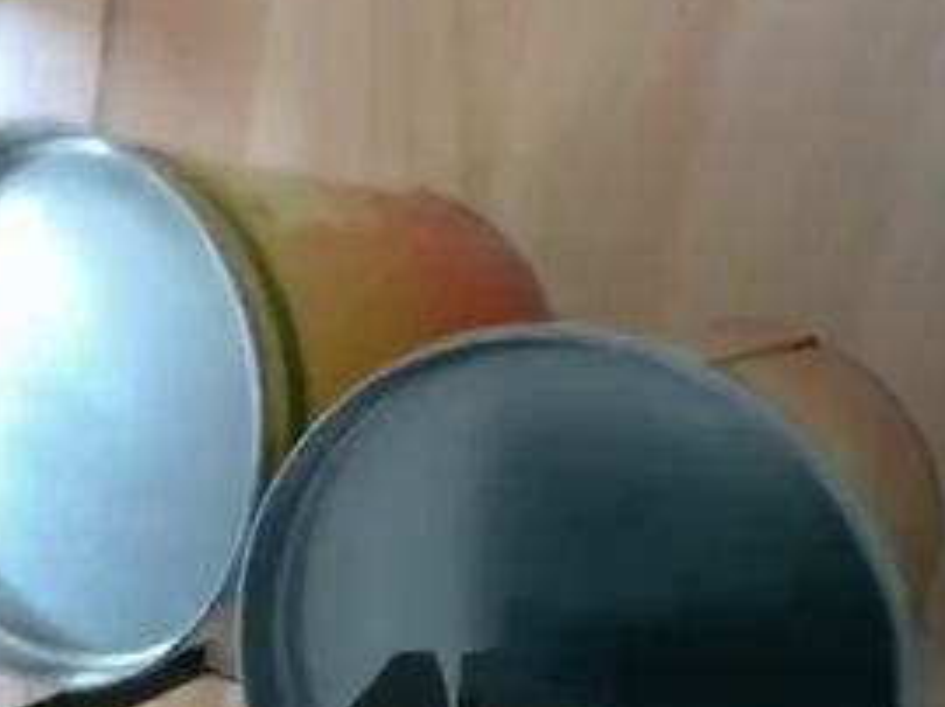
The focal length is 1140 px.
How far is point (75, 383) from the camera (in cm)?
13.7
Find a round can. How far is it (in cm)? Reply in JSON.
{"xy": [565, 498], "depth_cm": 10.8}
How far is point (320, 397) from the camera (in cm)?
13.0
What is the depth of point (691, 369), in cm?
9.8
